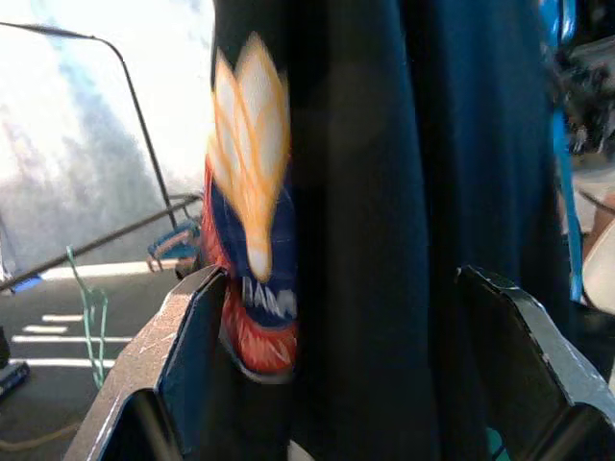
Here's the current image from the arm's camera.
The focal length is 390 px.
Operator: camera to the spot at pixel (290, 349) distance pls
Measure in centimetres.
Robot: Maybe 10.6 centimetres.
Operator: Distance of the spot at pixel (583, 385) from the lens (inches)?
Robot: About 2.6 inches from the camera.
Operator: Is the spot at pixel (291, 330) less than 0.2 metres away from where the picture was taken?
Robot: Yes.
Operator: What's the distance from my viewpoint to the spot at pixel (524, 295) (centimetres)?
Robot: Its depth is about 8.4 centimetres.
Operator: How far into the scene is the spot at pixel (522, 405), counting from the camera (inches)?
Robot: 3.0 inches from the camera.
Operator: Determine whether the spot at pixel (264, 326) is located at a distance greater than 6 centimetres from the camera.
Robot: Yes.
